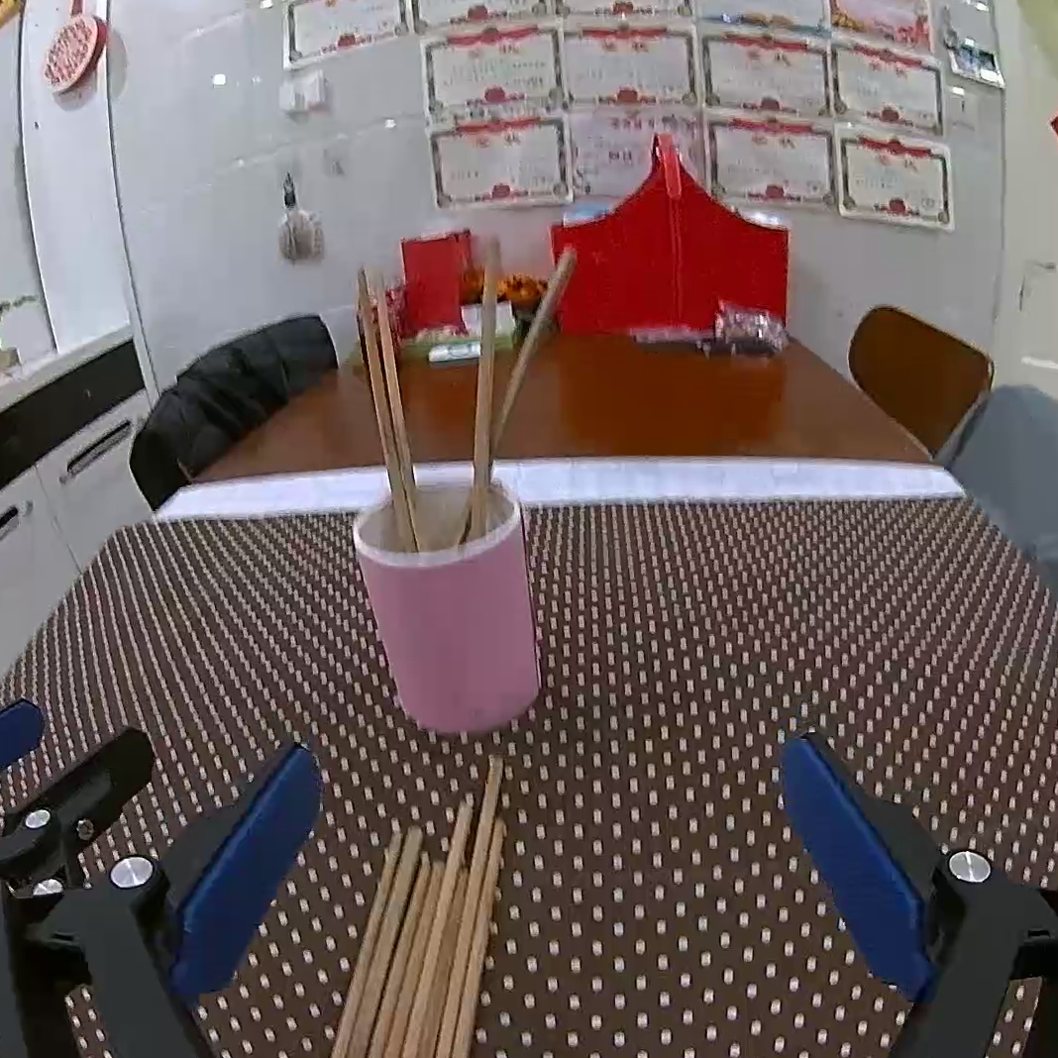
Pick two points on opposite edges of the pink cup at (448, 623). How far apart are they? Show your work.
Actual size ≈ 12.8 cm
Edges: (433, 487), (460, 732)
Size in pixels = √((460 − 433)² + (732 − 487)²) = 246 px
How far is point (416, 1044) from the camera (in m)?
0.175
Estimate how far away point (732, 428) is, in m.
0.631
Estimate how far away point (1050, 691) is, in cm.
28.2
